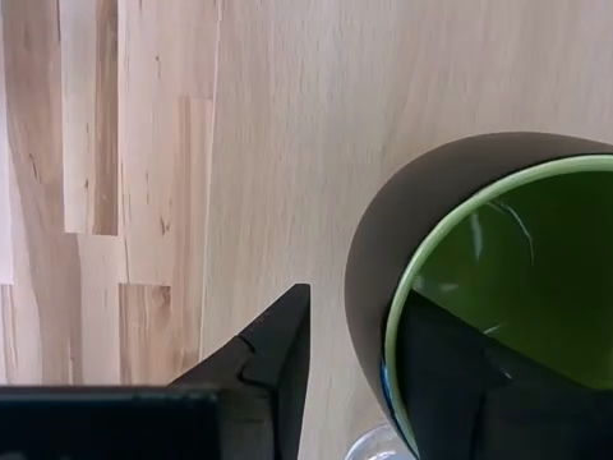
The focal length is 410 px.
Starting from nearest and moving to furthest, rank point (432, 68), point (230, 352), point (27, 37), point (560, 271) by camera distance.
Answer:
point (230, 352), point (560, 271), point (432, 68), point (27, 37)

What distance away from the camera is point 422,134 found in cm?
18.4

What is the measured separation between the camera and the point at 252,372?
6.2 centimetres

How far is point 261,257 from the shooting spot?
0.639ft

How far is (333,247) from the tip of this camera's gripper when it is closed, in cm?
8.6

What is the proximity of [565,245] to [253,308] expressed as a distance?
133 mm

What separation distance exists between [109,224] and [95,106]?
0.309ft

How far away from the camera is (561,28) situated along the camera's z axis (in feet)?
0.570

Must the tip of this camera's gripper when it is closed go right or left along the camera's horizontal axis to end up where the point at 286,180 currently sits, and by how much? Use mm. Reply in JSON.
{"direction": "left", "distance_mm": 22}

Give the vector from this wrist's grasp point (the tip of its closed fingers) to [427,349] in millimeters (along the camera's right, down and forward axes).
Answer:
(9, 2, -32)

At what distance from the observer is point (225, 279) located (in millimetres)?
197

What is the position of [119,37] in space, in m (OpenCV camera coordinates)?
(-0.144, -0.148, 0.322)

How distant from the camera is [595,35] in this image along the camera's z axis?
173 mm

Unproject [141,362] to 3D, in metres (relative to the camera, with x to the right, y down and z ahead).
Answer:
(-0.146, 0.117, 0.366)

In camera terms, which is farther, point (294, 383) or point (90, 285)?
point (90, 285)

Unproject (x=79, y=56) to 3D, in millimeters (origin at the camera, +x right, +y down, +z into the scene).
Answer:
(-176, -135, 325)

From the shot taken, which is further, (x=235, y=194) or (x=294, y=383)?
(x=235, y=194)

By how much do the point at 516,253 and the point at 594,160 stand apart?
0.085 m

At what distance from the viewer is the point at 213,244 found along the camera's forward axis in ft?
0.637

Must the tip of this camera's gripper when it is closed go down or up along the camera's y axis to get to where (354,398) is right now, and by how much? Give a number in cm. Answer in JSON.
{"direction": "down", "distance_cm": 6.6}

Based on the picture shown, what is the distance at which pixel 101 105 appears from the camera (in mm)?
331

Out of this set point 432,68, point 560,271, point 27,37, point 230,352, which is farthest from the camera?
point 27,37

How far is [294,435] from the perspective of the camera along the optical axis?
7.8 centimetres

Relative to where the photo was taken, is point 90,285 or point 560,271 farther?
point 90,285

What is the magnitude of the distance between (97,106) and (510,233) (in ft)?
1.036

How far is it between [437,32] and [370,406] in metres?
0.180

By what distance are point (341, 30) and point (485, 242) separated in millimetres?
109
